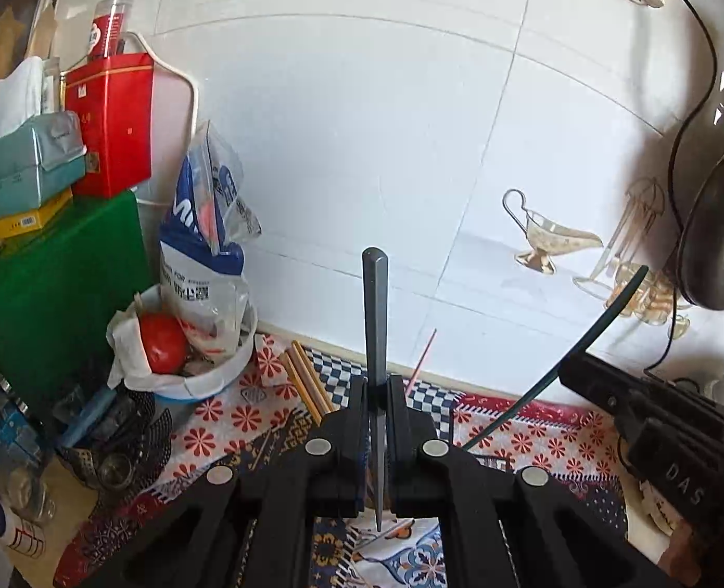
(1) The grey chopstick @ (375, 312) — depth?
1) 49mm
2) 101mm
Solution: 2)
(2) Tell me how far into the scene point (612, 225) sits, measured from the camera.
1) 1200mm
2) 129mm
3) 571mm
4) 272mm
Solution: 4)
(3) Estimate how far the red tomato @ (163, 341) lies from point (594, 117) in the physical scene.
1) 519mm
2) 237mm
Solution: 1)
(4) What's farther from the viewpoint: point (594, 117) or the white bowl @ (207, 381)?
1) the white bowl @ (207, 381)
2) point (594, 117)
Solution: 1)
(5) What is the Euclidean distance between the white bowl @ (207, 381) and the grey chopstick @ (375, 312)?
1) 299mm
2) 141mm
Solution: 1)
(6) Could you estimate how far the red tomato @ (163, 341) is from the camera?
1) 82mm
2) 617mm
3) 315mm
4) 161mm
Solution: 3)
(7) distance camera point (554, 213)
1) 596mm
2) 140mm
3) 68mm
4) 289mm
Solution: 4)
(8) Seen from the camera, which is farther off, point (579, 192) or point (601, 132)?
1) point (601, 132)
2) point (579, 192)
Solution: 2)
